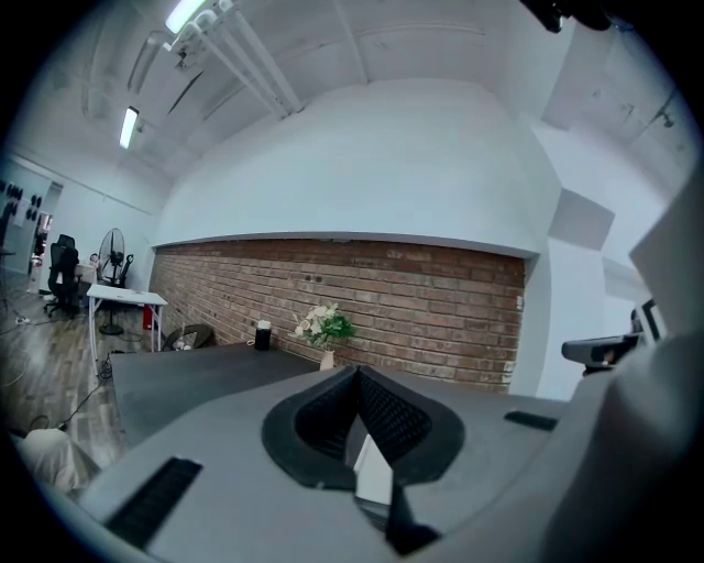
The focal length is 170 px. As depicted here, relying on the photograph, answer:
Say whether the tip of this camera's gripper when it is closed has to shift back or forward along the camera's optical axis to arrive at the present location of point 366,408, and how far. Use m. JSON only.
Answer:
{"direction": "back", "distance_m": 0.018}

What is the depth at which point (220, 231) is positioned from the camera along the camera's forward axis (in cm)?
109.8

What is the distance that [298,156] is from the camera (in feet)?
3.151

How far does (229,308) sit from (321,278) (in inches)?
33.34

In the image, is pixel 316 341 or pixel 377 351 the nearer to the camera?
pixel 316 341

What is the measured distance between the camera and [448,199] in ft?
2.092

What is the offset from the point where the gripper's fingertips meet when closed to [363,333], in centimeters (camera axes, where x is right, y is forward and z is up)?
(3.9, 68.3, -19.9)

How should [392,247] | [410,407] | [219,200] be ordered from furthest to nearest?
[219,200] > [392,247] > [410,407]

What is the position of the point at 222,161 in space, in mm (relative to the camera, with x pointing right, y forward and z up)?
(-1571, 1411, 1456)

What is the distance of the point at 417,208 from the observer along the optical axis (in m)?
0.674

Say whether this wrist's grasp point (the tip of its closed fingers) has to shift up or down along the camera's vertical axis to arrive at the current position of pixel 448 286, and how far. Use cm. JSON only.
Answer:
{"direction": "up", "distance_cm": 3.4}

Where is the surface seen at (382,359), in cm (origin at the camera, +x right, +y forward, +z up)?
(13.4, 74.6, -36.7)

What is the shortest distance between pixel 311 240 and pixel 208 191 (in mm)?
1597

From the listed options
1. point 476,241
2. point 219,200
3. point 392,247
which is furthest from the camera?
point 219,200

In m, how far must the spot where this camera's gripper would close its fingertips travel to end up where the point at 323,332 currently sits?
0.566

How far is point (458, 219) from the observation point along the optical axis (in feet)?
2.022

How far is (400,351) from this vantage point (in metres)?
0.728

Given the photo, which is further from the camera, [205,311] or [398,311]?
[205,311]

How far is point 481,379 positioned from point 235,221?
1784 millimetres

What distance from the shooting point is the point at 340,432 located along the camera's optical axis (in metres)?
0.082

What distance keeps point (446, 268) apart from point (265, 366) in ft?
3.082

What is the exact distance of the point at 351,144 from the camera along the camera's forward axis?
0.843 m

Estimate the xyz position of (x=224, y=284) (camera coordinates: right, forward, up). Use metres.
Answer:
(-1.062, 1.169, -0.016)

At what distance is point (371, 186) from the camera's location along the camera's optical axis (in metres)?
0.755

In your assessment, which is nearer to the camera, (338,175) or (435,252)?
(435,252)

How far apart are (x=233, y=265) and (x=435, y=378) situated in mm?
1547

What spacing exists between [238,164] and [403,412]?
206.5 cm
